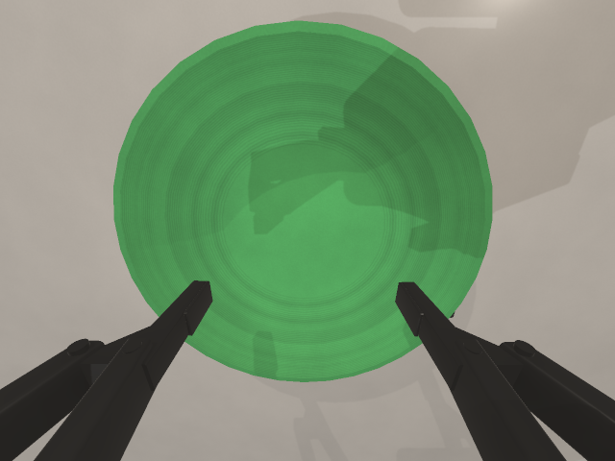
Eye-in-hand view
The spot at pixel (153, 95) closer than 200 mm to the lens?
yes

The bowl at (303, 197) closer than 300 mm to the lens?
yes

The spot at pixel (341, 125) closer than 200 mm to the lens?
yes

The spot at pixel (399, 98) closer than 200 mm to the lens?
yes

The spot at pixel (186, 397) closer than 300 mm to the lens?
yes

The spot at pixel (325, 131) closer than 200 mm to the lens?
yes

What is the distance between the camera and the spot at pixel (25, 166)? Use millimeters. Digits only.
126

